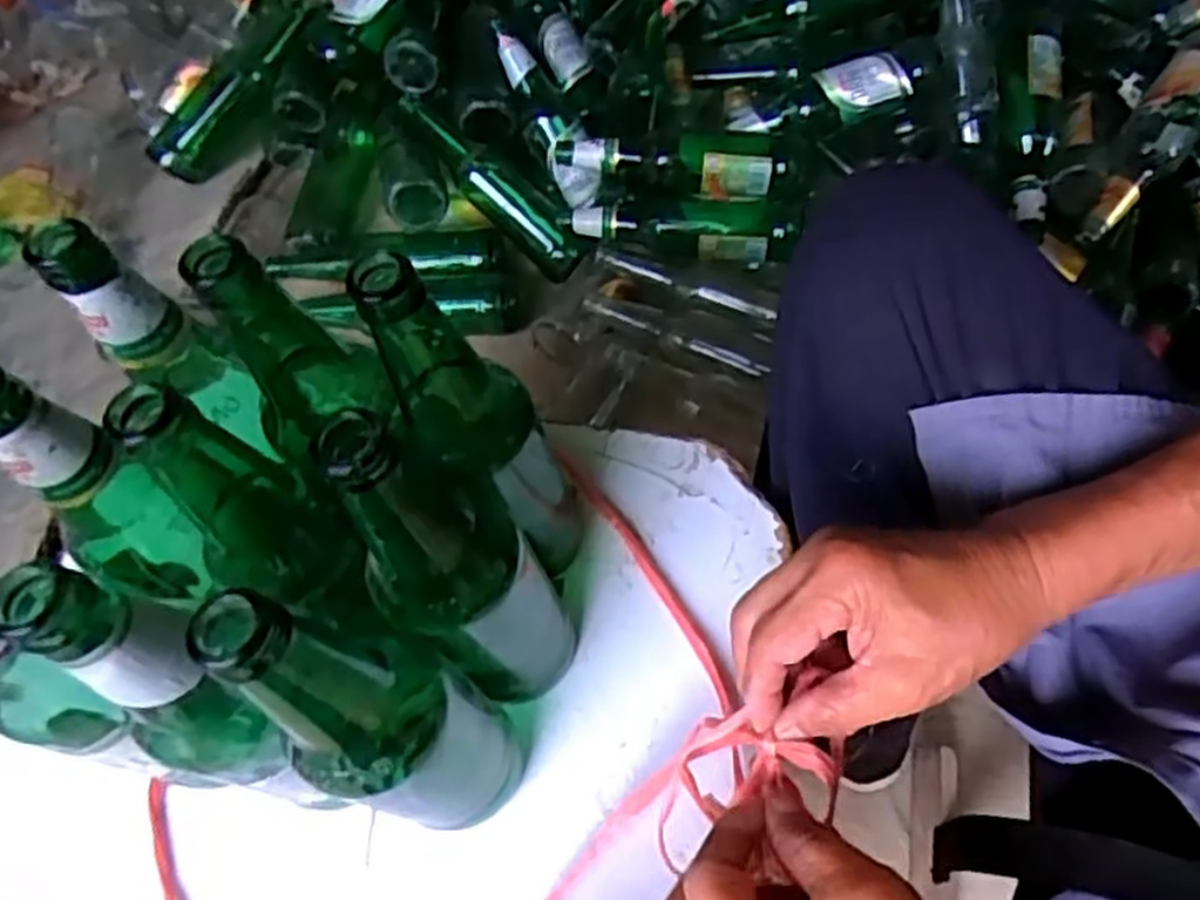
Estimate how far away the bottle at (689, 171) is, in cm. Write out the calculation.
Edge pixels: (550, 166), (796, 168)
Physical size ≈ 25.9 cm
Size in pixels = √((796 − 550)² + (168 − 166)²) = 246 px
Focal length ≈ 900 px
Distance = focal length × physical size ÷ size in pixels = 900 × 25.9 ÷ 246 = 94.8 cm
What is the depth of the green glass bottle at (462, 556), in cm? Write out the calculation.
Edge pixels: (351, 412), (531, 699)
Physical size ≈ 15.6 cm
Size in pixels = √((531 − 351)² + (699 − 412)²) = 339 px
Distance = focal length × physical size ÷ size in pixels = 900 × 15.6 ÷ 339 = 41.4 cm
